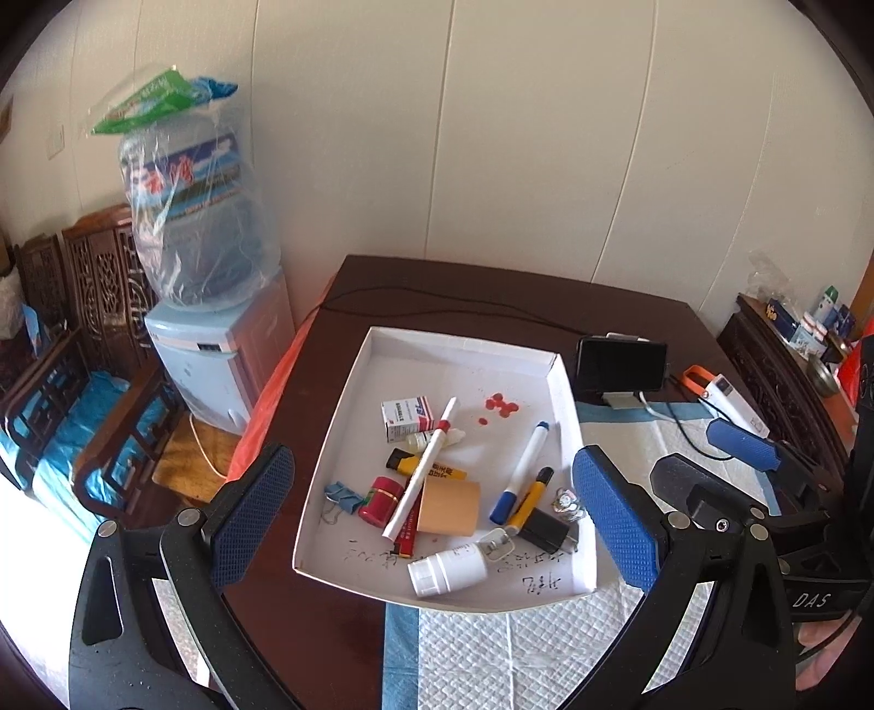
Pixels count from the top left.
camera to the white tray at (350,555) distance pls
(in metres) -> 0.250
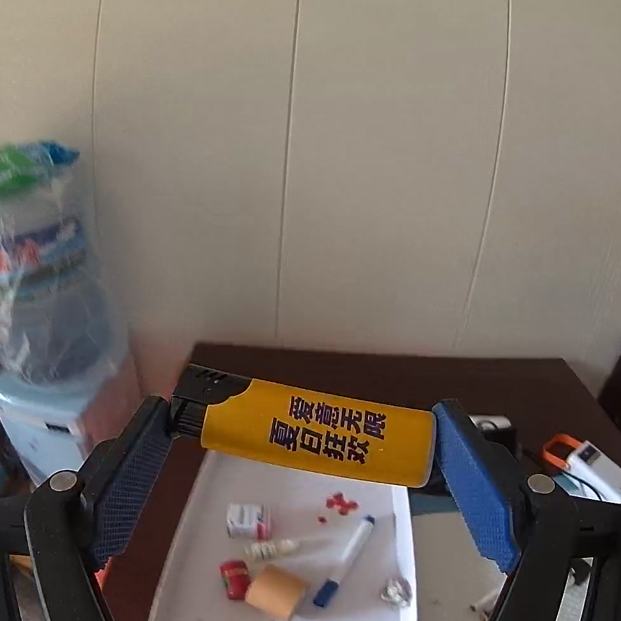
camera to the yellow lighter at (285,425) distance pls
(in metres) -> 0.103
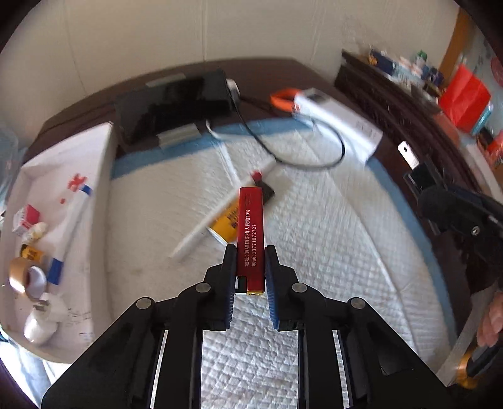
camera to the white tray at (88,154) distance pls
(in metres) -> 0.226
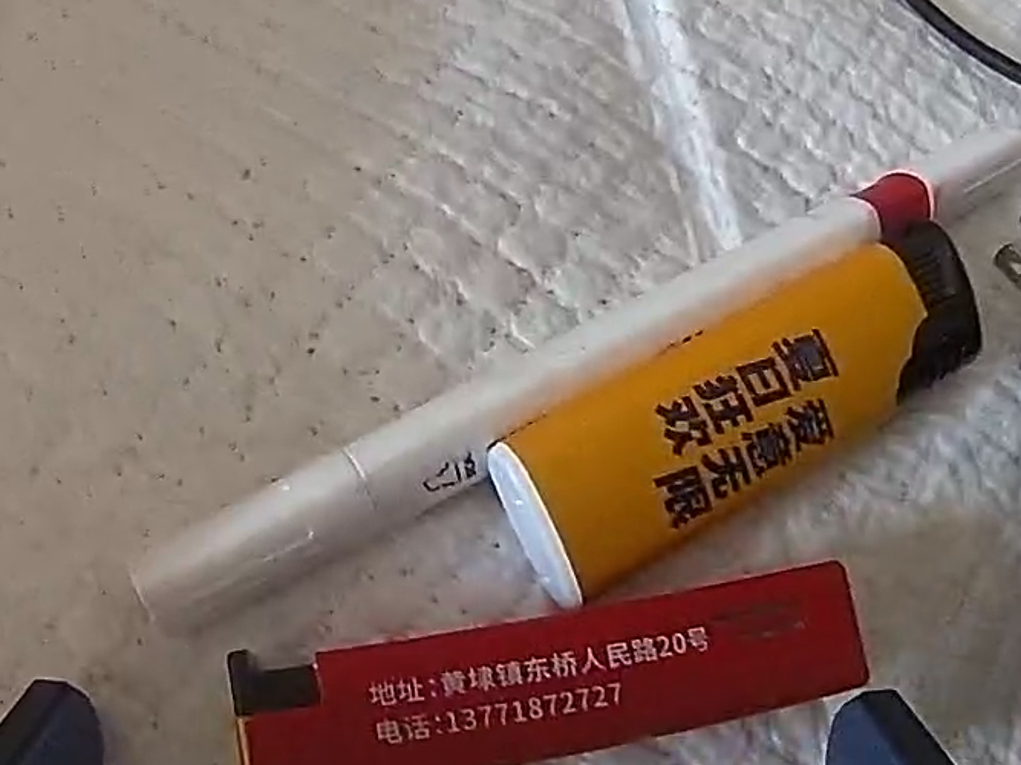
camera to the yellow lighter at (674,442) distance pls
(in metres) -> 0.114
